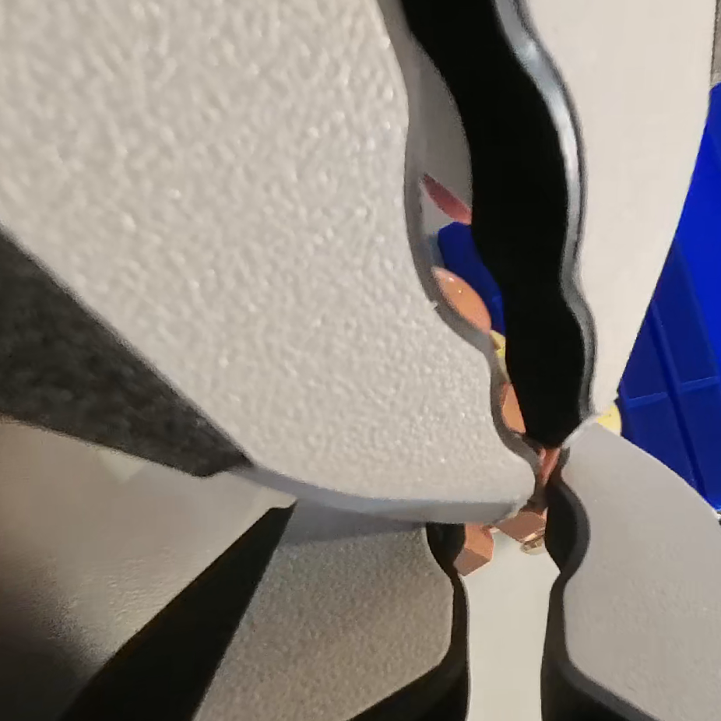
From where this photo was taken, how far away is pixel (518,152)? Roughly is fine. Approx. 7 cm
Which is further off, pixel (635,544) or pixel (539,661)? Pixel (539,661)
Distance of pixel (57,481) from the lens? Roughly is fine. Approx. 12 cm
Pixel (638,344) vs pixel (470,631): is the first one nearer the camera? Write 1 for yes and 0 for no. 0
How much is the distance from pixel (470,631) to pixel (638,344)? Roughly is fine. Approx. 17 cm
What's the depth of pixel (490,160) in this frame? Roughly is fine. Approx. 7 cm
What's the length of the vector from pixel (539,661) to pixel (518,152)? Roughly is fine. Approx. 29 cm
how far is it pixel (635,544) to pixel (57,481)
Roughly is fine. Approx. 9 cm
